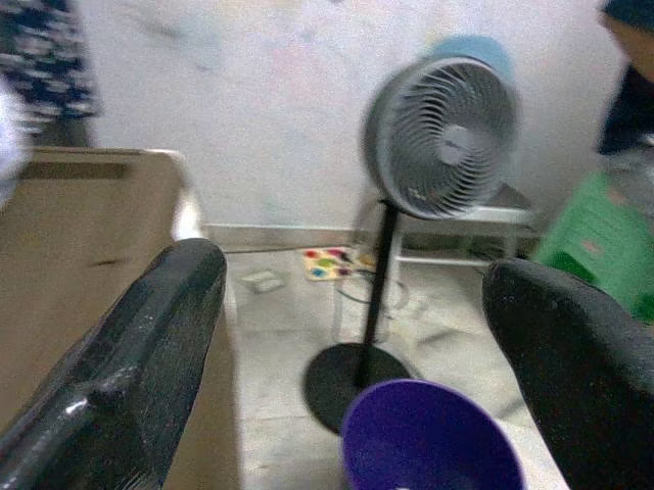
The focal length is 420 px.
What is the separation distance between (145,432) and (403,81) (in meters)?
0.620

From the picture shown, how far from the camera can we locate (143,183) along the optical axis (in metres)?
0.342

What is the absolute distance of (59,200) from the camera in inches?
12.73

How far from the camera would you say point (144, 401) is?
0.198 feet

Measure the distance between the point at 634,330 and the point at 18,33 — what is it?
1133 millimetres

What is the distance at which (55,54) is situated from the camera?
3.037 ft

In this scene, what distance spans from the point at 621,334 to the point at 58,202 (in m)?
0.363

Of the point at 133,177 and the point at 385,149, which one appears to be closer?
the point at 133,177

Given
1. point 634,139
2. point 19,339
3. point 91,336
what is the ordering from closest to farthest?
point 91,336 < point 19,339 < point 634,139

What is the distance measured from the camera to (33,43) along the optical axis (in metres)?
0.880

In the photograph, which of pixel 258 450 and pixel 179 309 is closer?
pixel 179 309

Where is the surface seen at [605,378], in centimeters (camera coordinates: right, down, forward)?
(4.2, 2.0, 6.2)

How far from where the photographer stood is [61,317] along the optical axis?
21.2 cm

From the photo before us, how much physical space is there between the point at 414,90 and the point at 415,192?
15.5cm

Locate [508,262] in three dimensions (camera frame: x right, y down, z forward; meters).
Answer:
(0.041, 0.004, 0.095)

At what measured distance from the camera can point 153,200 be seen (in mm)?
317

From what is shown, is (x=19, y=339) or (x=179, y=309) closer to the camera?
(x=179, y=309)

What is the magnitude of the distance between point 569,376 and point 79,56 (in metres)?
1.187

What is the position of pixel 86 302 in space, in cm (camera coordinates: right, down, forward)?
(-12.8, 3.0, 22.0)

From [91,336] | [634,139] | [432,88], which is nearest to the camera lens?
[91,336]

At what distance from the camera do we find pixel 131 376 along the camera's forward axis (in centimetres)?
5.7

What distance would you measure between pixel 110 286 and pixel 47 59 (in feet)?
3.127

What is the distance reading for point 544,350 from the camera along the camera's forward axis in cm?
7.8
